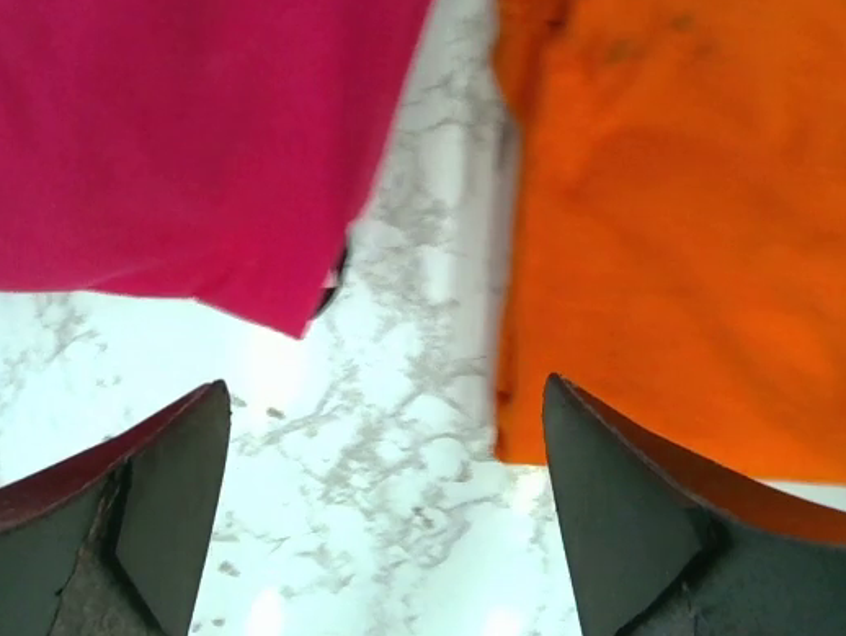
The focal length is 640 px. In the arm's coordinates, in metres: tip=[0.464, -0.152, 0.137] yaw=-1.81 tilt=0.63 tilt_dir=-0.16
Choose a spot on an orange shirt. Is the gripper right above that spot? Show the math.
Orange shirt: pixel (693, 213)
Going straight down, the gripper lands at: (405, 284)
Gap right in the picture ≈ 0.105 m
Gap up in the picture ≈ 0.034 m
Picture right, in the arm's axes = (cos(yaw), sin(yaw)) = (cos(-1.81), sin(-1.81)) = (-0.237, -0.972)
Picture up, in the arm's axes = (-sin(yaw), cos(yaw)) = (0.972, -0.237)
Move = gap right × picture right + gap up × picture up = 0.105 × (-0.237, -0.972) + 0.034 × (0.972, -0.237) = (0.008, -0.110) m
New position = tip + move = (0.464, -0.152) + (0.008, -0.110) = (0.472, -0.262) m
Distance to move = √(0.008² + (-0.110)²) = 0.110 m
Lined up (within 0.02 m)? 0.110 ≥ 0.02, so no
